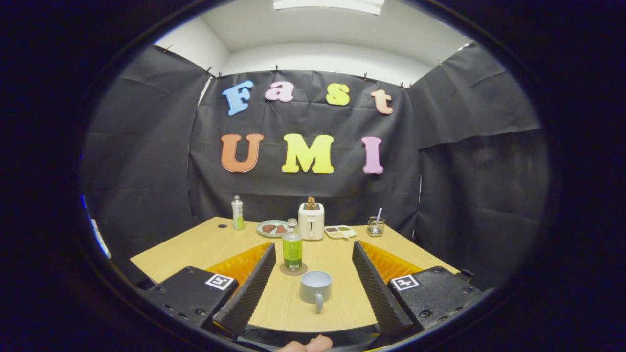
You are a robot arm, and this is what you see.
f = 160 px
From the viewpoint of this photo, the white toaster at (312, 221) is 706 millimeters away.
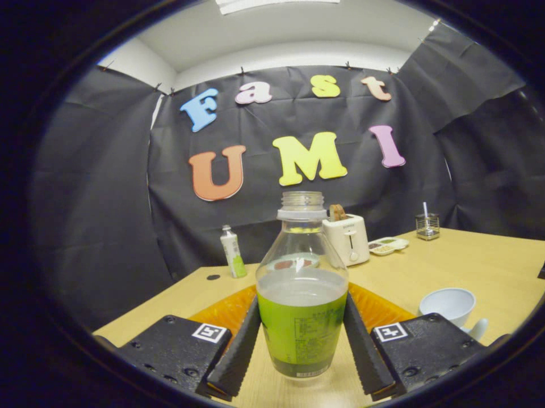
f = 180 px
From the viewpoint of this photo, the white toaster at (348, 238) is 502 millimeters away.
